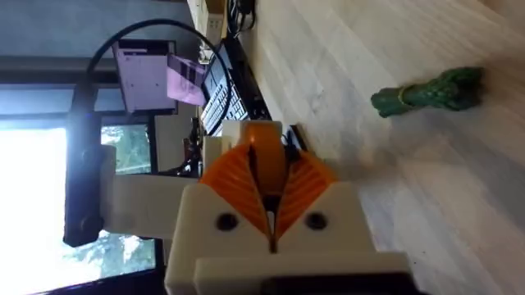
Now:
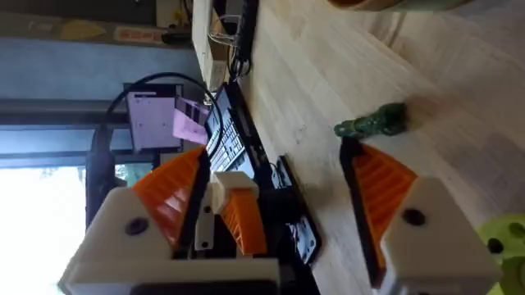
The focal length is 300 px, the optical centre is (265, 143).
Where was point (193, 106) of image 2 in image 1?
[188, 66]
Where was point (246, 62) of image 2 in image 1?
[249, 15]
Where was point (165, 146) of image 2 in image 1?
[159, 107]
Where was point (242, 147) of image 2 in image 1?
[244, 113]
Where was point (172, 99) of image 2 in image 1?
[165, 57]
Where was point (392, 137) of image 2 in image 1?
[459, 112]
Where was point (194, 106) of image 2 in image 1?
[188, 65]
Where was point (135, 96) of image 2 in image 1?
[124, 53]
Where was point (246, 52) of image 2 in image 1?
[249, 2]
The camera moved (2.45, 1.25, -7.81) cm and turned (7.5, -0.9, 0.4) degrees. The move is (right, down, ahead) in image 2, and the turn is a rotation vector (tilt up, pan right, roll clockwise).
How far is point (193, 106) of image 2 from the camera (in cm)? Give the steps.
In image 1: (188, 66)
Lens distortion: small
Corrected for the turn = (188, 66) rotated by (-7.5, 0.9, -0.4) degrees = (194, 107)
Disparity in x = 194 − 193 = 1 px, too small to triangulate
Depth ≈ 209.6 cm
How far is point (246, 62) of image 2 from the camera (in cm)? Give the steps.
In image 1: (249, 15)
Lens distortion: small
Corrected for the turn = (249, 15) rotated by (-7.5, 0.9, -0.4) degrees = (254, 59)
Disparity in x = 254 − 246 = 8 px, too small to triangulate
Depth ≈ 84.1 cm
